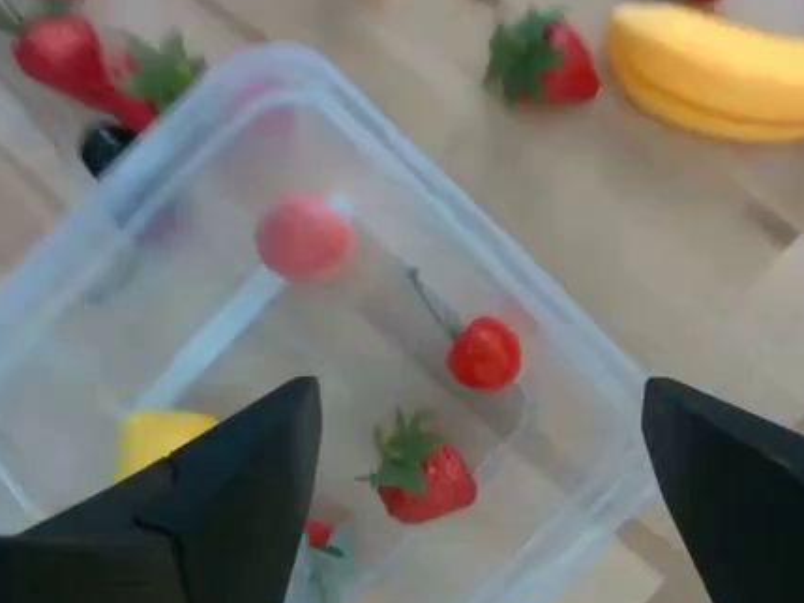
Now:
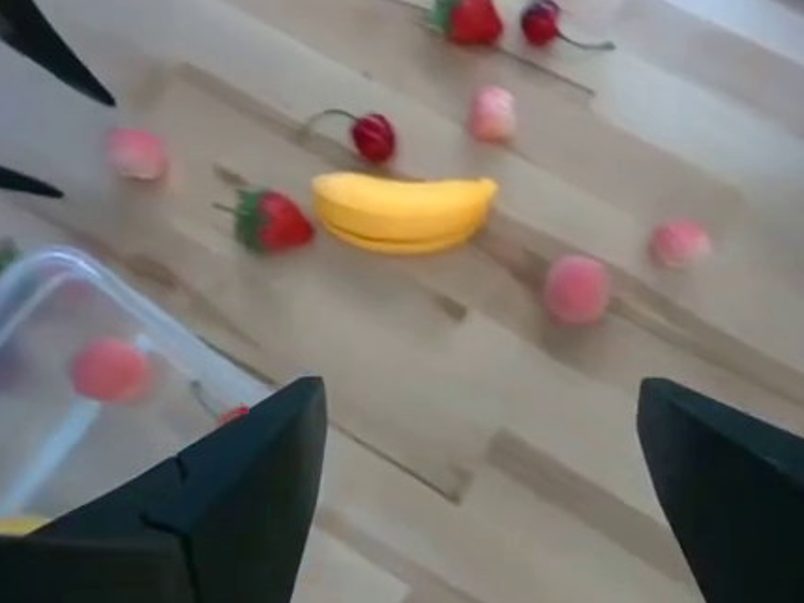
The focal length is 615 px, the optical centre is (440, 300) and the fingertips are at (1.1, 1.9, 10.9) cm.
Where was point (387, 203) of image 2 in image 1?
[729, 57]
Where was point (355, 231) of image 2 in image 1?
[673, 91]
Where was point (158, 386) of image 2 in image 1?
[363, 269]
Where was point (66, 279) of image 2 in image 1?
[278, 103]
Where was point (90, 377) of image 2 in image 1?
[280, 246]
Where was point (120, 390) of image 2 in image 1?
[315, 268]
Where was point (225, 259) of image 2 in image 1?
[463, 107]
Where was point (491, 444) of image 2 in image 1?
[803, 422]
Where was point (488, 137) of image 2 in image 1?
out of view
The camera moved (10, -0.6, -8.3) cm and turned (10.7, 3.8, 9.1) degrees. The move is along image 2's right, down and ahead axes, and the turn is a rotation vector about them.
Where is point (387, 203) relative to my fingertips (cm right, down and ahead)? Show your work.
In image 1: (729, 57)
Lens distortion: small
Corrected for the turn = (729, 57) rotated by (-10.7, -3.8, -9.1) degrees = (636, 151)
Parallax in x = 636 - 387 = 249 px
Pixels from centre = 636 - 440 = 196 px
Depth = (focal length * move right - pixels from centre * move ahead) / parallax = (615 * 10 - 196 * (-8.3)) / 249 = (6150 - (-1626.8)) / 249 = 7776.8 / 249 = 31.2 cm
Right of the camera = (x - centre x) * depth / focal length = (387 - 440) * 31.2 / 615 = -2.7 cm
Down from the camera = (y - centre y) * depth / focal length = (203 - 300) * 31.2 / 615 = -4.9 cm
From the fingertips = (right, down, depth) - fingertips = (-2.7, -4.9, 31.2) - (1.1, 1.9, 10.9) = (-3.8, -6.8, 20.3) cm
Is that point where the fingertips would close? no
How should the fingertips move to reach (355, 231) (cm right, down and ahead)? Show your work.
In image 1: (673, 91)
Lens distortion: small
Corrected for the turn = (673, 91) rotated by (-10.7, -3.8, -9.1) degrees = (593, 187)
Parallax in x = 593 - 355 = 238 px
Pixels from centre = 593 - 440 = 153 px
Depth = (focal length * move right - pixels from centre * move ahead) / parallax = (615 * 10 - 153 * (-8.3)) / 238 = (6150 - (-1269.9)) / 238 = 7419.9 / 238 = 31.2 cm
Right of the camera = (x - centre x) * depth / focal length = (355 - 440) * 31.2 / 615 = -4.3 cm
Down from the camera = (y - centre y) * depth / focal length = (231 - 300) * 31.2 / 615 = -3.5 cm
From the fingertips = (right, down, depth) - fingertips = (-4.3, -3.5, 31.2) - (1.1, 1.9, 10.9) = (-5.4, -5.4, 20.3) cm
Is that point where the fingertips would close? no
